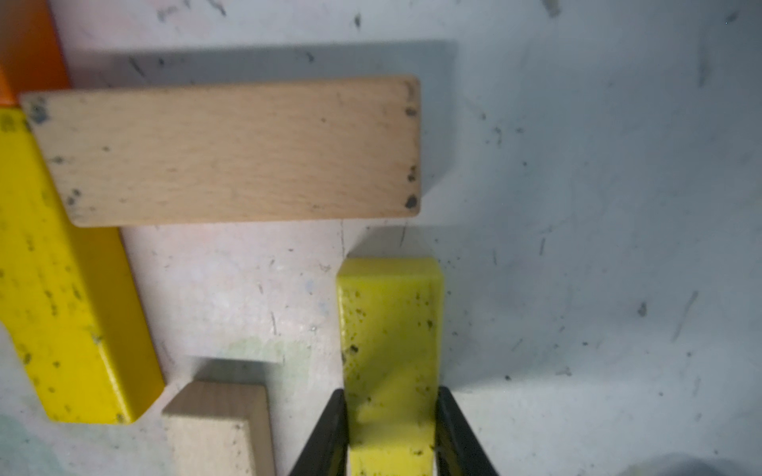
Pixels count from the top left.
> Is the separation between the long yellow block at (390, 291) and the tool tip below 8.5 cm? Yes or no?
Yes
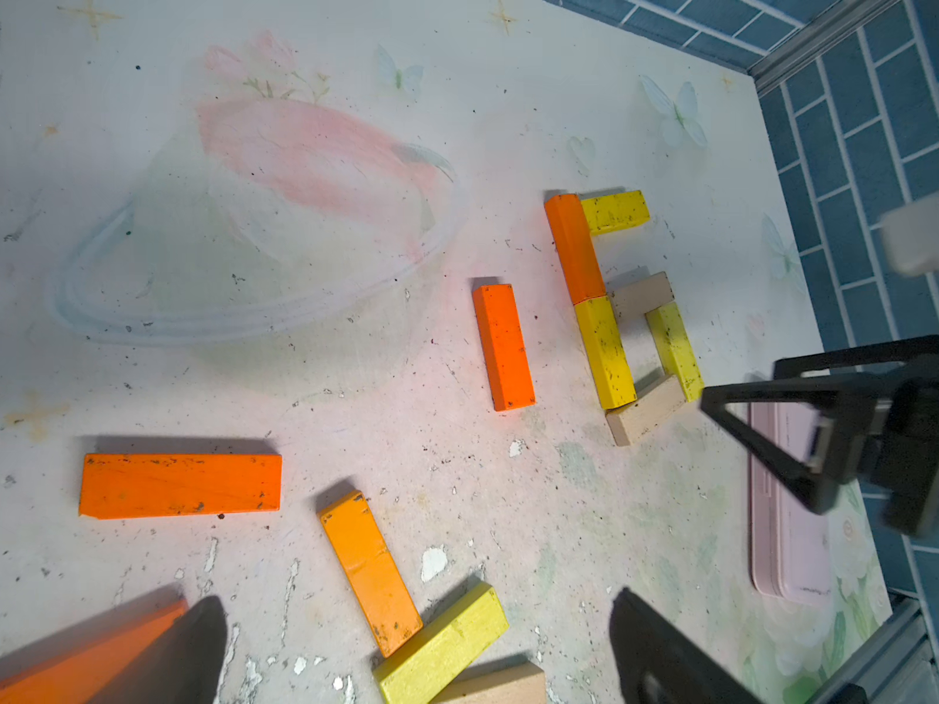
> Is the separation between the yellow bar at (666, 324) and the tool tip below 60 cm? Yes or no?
Yes
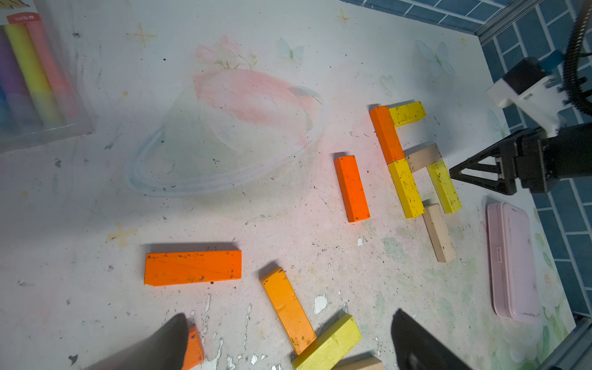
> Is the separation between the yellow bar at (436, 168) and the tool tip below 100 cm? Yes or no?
Yes
